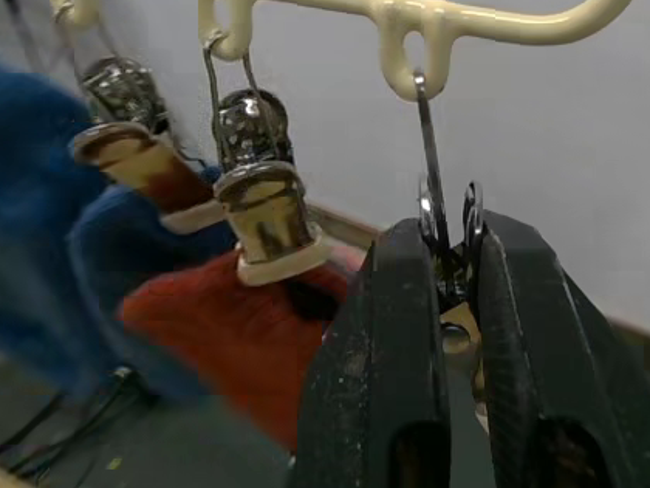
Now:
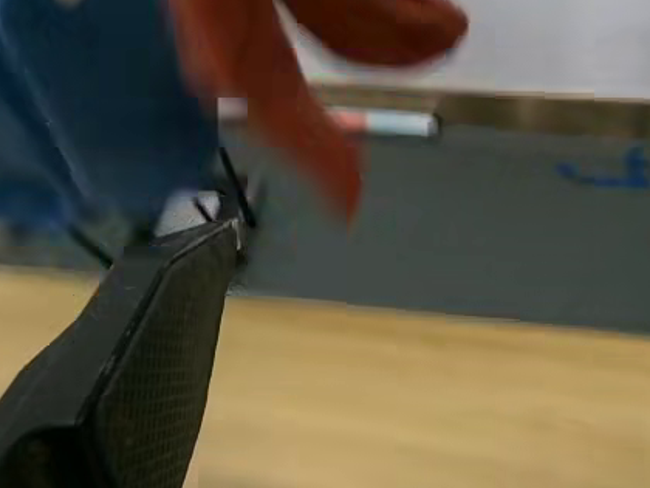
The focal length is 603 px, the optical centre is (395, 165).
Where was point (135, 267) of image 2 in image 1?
on the gripper
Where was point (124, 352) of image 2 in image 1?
on the gripper
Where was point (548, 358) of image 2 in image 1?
out of view
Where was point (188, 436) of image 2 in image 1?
on the gripper
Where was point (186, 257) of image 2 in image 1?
on the gripper
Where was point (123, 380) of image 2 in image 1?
on the gripper
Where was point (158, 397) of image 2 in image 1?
on the gripper
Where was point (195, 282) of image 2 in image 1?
on the gripper
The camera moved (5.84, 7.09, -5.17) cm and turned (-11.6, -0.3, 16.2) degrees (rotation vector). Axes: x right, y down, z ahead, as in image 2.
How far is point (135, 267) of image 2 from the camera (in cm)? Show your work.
Same point in image 1: it moves with the camera, so can't triangulate
Depth ≈ 7.5 cm
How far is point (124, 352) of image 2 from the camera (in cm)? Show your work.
Same point in image 1: it moves with the camera, so can't triangulate
Depth ≈ 6.3 cm
